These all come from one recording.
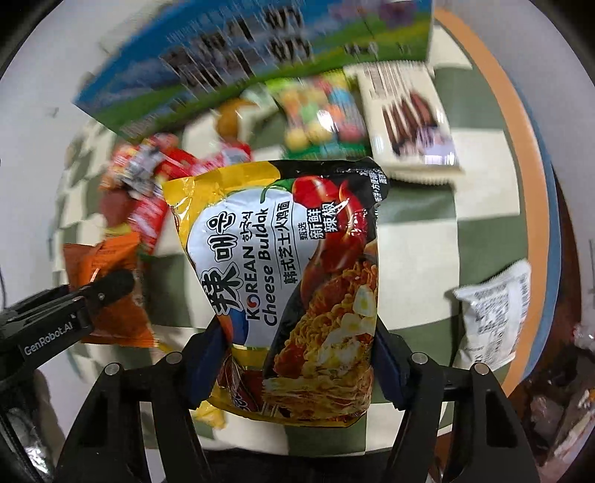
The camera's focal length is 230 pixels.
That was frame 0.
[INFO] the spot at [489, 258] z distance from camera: 12.8 cm
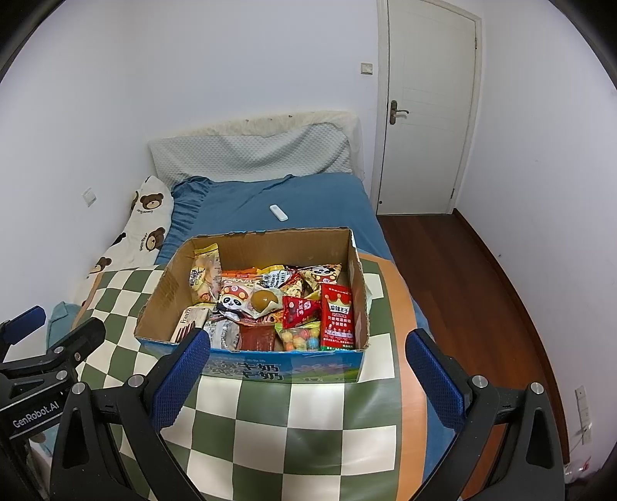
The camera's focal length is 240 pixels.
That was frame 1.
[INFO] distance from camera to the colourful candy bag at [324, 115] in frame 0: 16.2 cm
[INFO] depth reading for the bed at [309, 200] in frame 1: 134.3 cm
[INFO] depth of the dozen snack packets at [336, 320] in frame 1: 36.0 cm
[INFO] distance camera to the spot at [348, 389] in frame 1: 30.6 cm
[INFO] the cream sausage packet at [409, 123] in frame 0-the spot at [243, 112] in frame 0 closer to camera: the cream sausage packet at [409, 123] in frame 0
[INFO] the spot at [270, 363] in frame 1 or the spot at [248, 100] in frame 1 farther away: the spot at [248, 100] in frame 1
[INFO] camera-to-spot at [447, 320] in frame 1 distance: 123.8 cm
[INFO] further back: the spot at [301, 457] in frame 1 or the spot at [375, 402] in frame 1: the spot at [375, 402] in frame 1
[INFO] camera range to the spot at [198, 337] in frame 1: 9.8 cm
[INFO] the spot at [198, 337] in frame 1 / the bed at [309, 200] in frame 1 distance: 130.3 cm
